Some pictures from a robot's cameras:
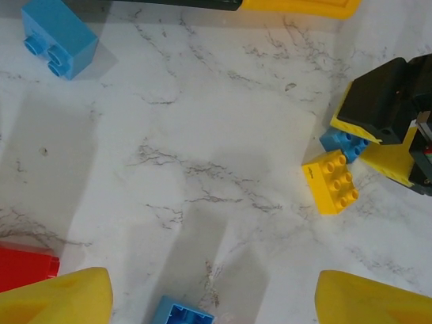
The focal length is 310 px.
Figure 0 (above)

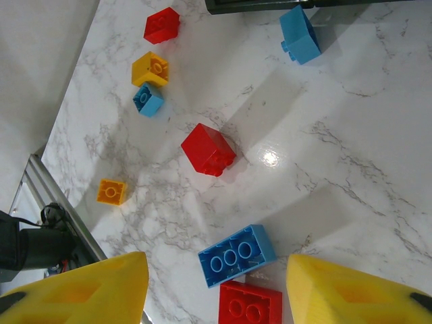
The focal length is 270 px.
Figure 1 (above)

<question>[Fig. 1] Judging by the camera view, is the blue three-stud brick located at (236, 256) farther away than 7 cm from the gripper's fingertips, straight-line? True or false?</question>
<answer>True</answer>
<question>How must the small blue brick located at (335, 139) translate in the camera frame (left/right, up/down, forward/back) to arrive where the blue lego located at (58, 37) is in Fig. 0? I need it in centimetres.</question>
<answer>Left by 18.8 cm; up by 3.4 cm; back by 11.5 cm</answer>
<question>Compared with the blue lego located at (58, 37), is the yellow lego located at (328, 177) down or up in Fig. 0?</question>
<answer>Down</answer>
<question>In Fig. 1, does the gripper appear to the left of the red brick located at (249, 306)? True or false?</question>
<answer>True</answer>
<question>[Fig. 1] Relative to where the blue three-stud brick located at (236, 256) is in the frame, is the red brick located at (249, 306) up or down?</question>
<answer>Down</answer>
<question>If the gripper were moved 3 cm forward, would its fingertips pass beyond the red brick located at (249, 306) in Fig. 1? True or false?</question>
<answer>False</answer>
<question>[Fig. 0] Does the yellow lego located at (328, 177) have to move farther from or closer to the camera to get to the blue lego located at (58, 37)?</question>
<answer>Closer</answer>
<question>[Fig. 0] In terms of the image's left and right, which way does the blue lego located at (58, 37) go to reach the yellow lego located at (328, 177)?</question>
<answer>Right</answer>
